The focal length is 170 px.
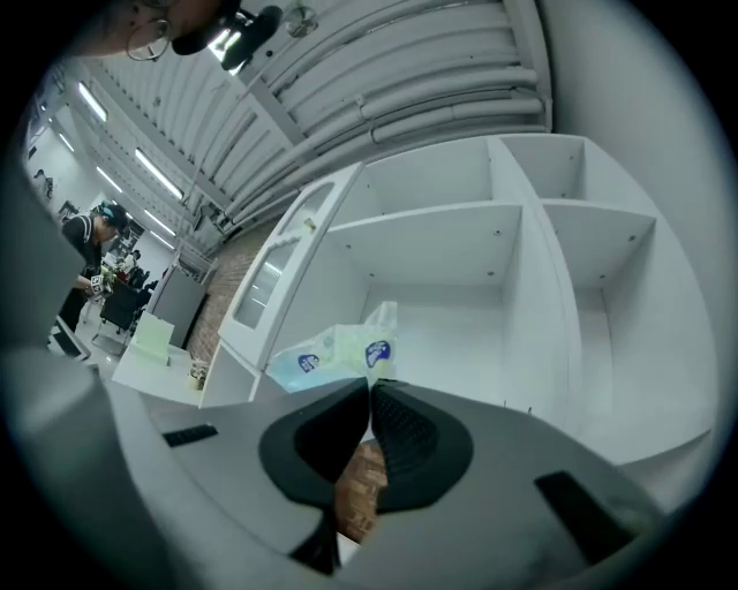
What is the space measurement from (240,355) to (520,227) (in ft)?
1.877

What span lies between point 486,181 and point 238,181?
9.264 ft

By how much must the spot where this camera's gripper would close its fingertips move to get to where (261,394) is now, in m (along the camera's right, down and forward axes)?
(-0.189, 0.128, 0.148)

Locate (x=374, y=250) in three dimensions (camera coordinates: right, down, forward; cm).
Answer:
(0.8, -10.1, 39.8)

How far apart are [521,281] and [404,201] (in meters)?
0.480

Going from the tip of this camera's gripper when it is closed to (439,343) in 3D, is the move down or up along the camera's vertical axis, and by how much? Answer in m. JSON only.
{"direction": "down", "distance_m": 0.066}

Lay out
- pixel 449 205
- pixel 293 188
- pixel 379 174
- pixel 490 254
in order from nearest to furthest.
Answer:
pixel 449 205 < pixel 490 254 < pixel 379 174 < pixel 293 188

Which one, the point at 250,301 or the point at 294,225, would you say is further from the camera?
the point at 294,225

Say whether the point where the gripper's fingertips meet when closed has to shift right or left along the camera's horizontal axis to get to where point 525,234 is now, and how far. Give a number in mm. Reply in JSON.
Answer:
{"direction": "right", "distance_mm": 233}

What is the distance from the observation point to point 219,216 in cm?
202.0

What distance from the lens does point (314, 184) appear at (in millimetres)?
600

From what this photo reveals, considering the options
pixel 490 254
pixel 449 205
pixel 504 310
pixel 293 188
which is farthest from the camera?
pixel 293 188

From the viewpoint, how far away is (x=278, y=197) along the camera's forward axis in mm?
1502

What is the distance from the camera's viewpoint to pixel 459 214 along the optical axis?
0.247 m

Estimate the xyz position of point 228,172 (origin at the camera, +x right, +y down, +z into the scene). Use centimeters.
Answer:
(-189.3, -162.4, 165.0)

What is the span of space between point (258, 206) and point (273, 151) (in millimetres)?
620

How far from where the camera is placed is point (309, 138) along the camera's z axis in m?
0.922

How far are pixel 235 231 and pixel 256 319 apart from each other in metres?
3.206

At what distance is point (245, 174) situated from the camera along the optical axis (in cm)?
167.6

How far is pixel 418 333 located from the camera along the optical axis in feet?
1.378

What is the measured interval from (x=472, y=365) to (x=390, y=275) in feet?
1.001

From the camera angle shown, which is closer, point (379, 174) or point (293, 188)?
point (379, 174)

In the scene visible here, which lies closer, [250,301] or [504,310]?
[504,310]

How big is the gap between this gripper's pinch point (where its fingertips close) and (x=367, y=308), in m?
0.417

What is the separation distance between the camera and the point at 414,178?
1.590 ft

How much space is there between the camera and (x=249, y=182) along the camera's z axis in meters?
1.787

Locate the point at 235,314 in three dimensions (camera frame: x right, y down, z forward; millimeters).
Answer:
(-369, 56, 405)
